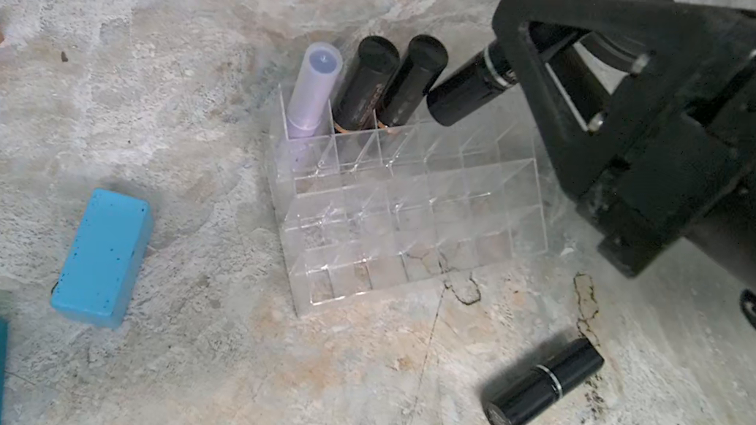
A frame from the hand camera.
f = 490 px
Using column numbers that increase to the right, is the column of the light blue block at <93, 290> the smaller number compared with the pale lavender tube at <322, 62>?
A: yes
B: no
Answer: A
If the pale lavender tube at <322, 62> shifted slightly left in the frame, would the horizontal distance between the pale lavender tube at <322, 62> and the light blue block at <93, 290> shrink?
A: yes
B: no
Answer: A
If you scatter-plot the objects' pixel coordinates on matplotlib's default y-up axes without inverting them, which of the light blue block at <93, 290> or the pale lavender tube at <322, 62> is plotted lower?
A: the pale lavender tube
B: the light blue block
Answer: A
